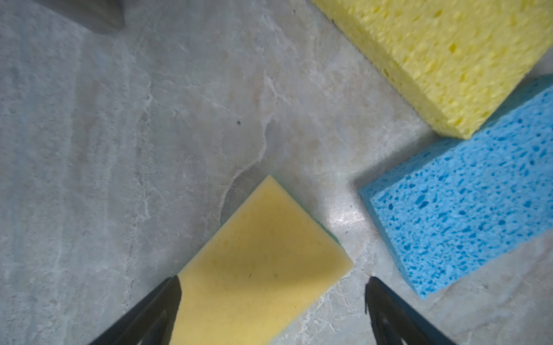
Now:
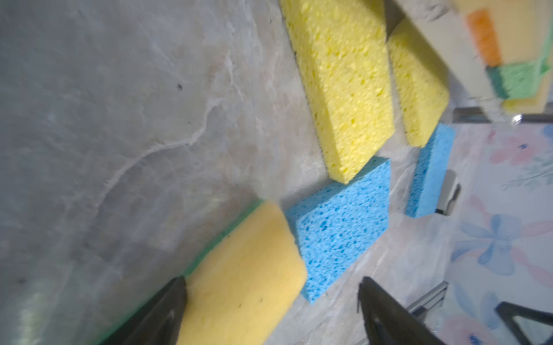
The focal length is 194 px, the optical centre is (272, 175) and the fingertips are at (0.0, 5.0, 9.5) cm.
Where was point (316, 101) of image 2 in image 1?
[377, 57]
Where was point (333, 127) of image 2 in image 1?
[414, 75]
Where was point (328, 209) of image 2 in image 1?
[425, 179]
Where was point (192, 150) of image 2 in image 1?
[262, 165]
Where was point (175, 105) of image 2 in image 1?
[240, 138]
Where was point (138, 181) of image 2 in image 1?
[235, 199]
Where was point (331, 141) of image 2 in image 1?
[418, 93]
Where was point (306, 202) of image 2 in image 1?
[390, 175]
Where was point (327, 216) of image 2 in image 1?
[424, 189]
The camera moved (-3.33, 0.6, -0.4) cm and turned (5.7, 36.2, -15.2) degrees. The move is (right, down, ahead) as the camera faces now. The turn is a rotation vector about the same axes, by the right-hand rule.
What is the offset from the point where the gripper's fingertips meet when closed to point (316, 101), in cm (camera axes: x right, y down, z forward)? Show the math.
In image 1: (377, 57)
Lens distortion: small
With the camera's turn undone = (377, 57) rotated by (-5.7, -36.2, 15.2) degrees = (265, 107)
Parallax in x = 265 - 316 = -51 px
Pixels from centre = 265 - 272 = -7 px
Depth = (focal length × move right - pixels from centre × move ahead) / parallax = (194 × (-3.33) - (-7) × (-0.4)) / (-51) = (-646.02 - 2.8) / (-51) = -648.82 / (-51) = 12.7 cm
Right of the camera ≈ 2.9 cm
Down from the camera ≈ -4.6 cm
Offset = (right, down, depth) - fingertips = (2.9, -4.6, 12.7) - (0.0, 5.0, 9.5) = (2.9, -9.6, 3.2) cm
Between the fingers? no
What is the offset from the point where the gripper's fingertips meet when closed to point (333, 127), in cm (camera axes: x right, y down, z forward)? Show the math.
In image 1: (414, 75)
Lens distortion: small
With the camera's turn undone = (414, 75) rotated by (-5.7, -36.2, 15.2) degrees = (284, 133)
Parallax in x = 284 - 333 = -49 px
Pixels from centre = 284 - 272 = 12 px
Depth = (focal length × move right - pixels from centre × move ahead) / parallax = (194 × (-3.33) - 12 × (-0.4)) / (-49) = (-646.02 - (-4.8)) / (-49) = -641.22 / (-49) = 13.1 cm
Right of the camera ≈ 4.2 cm
Down from the camera ≈ -3.1 cm
Offset = (right, down, depth) - fingertips = (4.2, -3.1, 13.1) - (0.0, 5.0, 9.5) = (4.2, -8.1, 3.6) cm
Between the fingers? no
